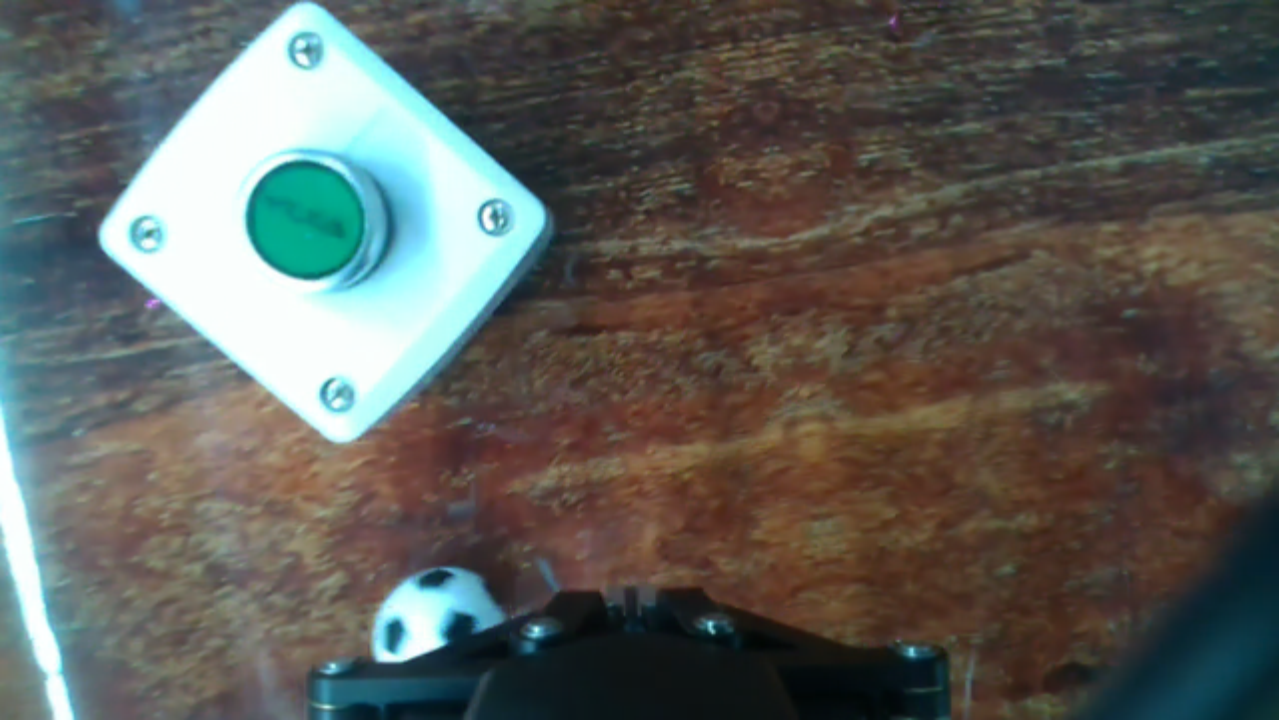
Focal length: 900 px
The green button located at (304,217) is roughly 0.9 inches across.
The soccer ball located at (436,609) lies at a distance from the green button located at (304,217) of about 4.6 inches.
